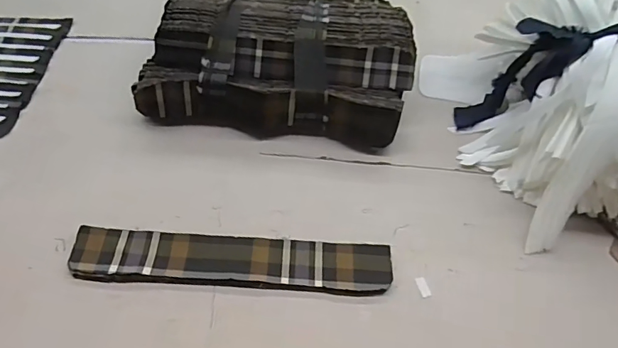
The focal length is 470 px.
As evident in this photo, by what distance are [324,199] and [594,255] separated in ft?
0.794

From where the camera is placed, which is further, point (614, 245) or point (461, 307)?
point (614, 245)

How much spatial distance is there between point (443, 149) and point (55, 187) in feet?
1.250

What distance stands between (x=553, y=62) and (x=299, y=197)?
26.7 centimetres

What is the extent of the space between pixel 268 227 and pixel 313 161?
0.301 ft

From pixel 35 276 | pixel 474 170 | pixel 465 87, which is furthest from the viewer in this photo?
pixel 465 87

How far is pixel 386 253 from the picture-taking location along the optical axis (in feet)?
1.330

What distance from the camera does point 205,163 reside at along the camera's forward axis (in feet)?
1.510

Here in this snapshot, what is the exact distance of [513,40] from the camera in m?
0.501

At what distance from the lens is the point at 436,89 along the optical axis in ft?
1.812

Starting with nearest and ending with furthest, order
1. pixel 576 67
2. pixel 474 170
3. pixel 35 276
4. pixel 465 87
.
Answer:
pixel 35 276 < pixel 576 67 < pixel 474 170 < pixel 465 87

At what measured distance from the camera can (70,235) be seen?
0.391 m

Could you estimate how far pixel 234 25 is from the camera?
475 millimetres

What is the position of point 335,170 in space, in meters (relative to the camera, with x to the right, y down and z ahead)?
(0.026, -0.004, 0.466)

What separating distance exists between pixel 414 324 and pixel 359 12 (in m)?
0.327

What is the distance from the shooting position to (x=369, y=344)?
36.0 centimetres

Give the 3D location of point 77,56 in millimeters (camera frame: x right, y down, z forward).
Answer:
(-271, -137, 530)

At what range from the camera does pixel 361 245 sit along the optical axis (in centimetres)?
40.8

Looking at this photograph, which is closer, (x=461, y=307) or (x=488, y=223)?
(x=461, y=307)

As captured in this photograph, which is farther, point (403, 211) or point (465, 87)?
point (465, 87)

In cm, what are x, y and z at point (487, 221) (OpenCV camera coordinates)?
(16.4, 4.3, 43.9)

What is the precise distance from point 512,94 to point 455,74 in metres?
0.065

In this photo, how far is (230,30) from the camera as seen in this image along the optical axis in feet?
1.543
